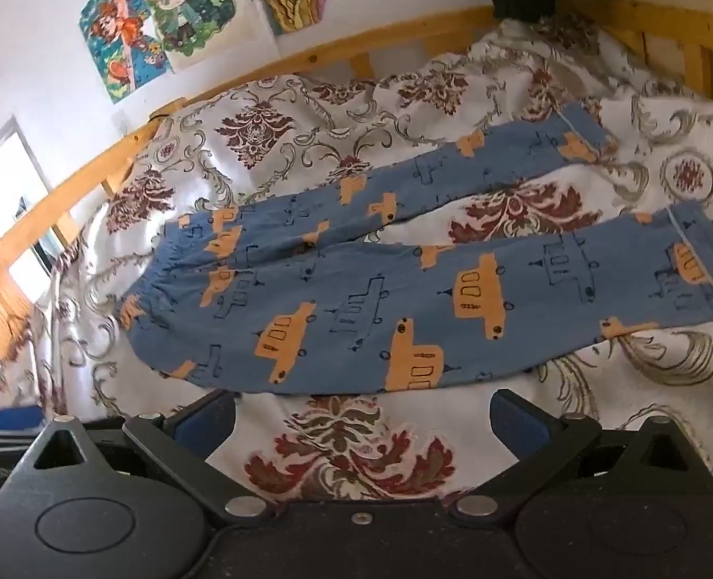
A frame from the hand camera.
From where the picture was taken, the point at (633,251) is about 27.1 centimetres away.
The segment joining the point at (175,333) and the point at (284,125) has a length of 50.8 centimetres.
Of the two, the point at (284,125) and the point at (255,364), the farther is the point at (284,125).
